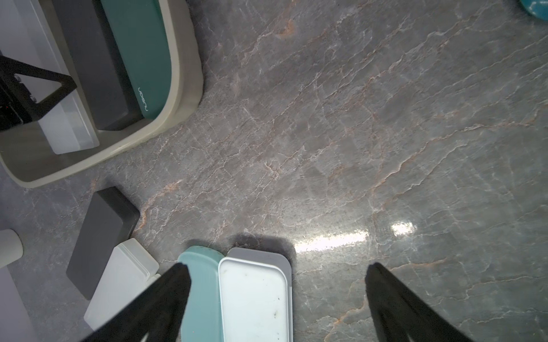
Please state the horizontal and vertical adjustment that aligns the gripper's axis with the teal case at column 134, row 17. Give it in m. Roughly is fine.

Left: 0.16 meters, then up: 0.13 meters

The teal case at column 134, row 17: how far in front of the fingers, along the direction the hand points (m)? Roughly is fine.

~0.19 meters

